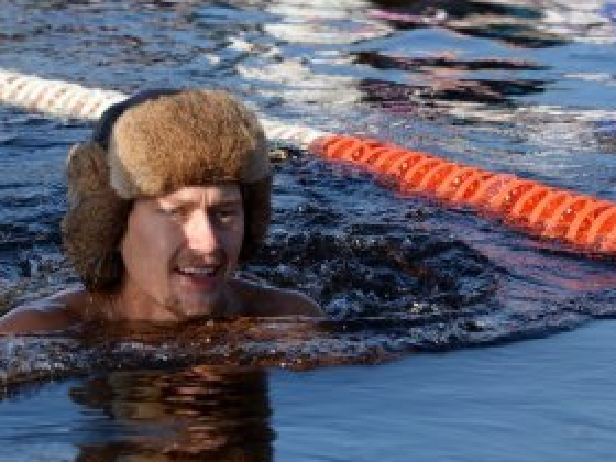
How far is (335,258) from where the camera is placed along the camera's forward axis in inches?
342

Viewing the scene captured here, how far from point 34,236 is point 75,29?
4.78 m

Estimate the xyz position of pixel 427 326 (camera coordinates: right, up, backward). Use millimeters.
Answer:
(351, -281, -7087)

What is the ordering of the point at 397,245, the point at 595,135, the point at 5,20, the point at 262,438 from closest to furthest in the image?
the point at 262,438
the point at 397,245
the point at 595,135
the point at 5,20

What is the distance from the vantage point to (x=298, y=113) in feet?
37.8

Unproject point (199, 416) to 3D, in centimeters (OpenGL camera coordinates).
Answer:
(-27, -46, -591)

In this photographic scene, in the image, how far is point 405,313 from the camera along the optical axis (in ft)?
24.3

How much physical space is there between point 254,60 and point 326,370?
21.0 ft

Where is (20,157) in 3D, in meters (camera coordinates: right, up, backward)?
(-1.26, 0.32, -10.50)

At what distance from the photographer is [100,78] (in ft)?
40.0

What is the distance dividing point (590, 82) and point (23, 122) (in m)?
2.93

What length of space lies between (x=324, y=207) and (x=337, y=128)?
1625 millimetres

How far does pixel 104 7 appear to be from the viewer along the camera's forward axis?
14.3m

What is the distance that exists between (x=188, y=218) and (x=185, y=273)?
0.15 metres

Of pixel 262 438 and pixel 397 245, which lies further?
pixel 397 245

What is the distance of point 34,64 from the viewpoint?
1260 centimetres

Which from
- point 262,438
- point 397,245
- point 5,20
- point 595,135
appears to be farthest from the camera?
point 5,20

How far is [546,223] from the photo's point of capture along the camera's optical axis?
9.22 metres

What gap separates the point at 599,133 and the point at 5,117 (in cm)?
277

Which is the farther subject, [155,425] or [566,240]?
[566,240]

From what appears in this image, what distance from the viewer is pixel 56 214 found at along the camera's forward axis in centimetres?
931

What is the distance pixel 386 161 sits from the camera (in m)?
10.3
